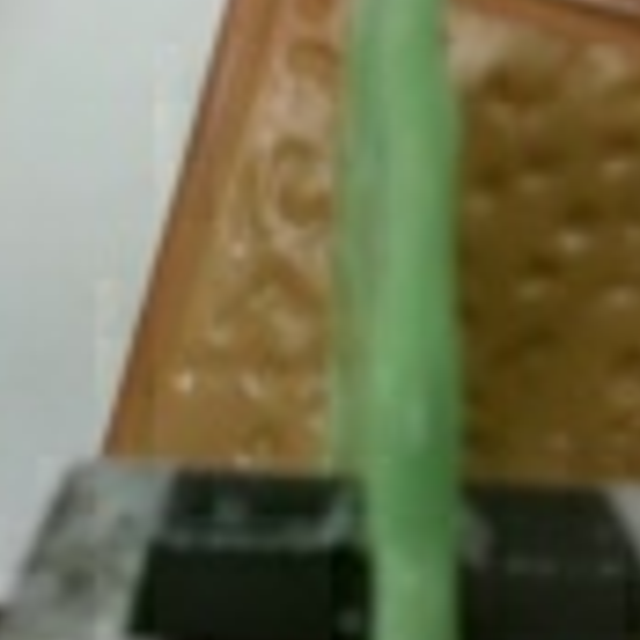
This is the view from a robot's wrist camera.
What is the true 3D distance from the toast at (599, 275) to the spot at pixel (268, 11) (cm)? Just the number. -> 4.2
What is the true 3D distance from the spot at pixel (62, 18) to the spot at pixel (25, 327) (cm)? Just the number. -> 3.8
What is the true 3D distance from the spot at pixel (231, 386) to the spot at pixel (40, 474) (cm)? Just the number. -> 4.1
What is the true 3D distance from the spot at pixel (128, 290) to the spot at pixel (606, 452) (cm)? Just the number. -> 6.5
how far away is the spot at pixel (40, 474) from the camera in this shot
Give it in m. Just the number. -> 0.144
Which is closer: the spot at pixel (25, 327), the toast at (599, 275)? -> toast at (599, 275)
